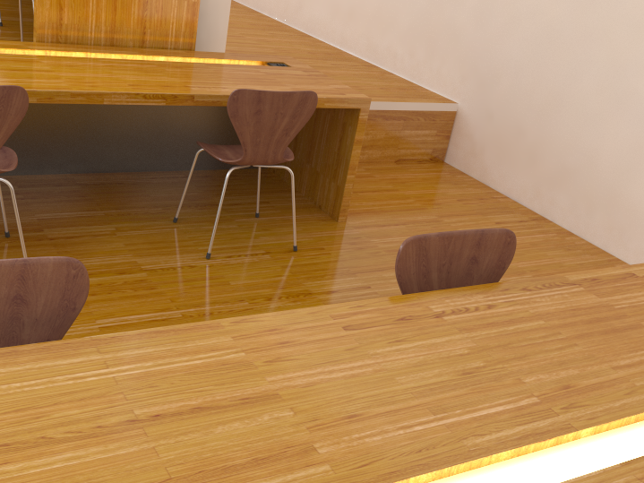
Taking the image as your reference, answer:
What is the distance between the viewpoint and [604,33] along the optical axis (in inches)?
158

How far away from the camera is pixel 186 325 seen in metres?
1.53

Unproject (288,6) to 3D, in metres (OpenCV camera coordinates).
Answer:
(-0.27, -1.91, 6.52)

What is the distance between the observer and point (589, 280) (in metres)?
2.09

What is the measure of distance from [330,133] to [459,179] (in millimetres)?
1242

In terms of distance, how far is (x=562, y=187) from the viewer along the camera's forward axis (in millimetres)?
4296

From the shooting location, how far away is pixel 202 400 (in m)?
1.32

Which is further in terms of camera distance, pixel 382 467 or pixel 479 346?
pixel 479 346

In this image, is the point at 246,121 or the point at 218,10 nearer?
the point at 246,121

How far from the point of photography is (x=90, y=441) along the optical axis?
3.84 feet

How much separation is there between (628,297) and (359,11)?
4119mm

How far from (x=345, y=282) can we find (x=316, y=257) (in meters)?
0.23

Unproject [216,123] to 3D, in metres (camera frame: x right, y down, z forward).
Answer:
(-0.54, -0.60, 4.06)

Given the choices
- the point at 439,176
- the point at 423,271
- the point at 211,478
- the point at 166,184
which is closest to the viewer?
the point at 211,478

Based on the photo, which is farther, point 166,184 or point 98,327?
point 166,184

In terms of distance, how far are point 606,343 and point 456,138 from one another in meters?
3.31

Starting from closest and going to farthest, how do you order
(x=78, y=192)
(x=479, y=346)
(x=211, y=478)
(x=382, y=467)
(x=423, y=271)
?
(x=211, y=478) → (x=382, y=467) → (x=479, y=346) → (x=423, y=271) → (x=78, y=192)

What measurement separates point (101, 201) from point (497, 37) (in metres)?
2.47

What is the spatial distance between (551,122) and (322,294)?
6.38 feet

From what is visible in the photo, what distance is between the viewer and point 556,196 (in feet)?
14.2

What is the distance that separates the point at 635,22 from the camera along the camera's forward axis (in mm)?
3873

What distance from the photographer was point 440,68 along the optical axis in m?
5.04

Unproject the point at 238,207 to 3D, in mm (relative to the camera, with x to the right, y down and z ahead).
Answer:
(-394, -160, 3751)
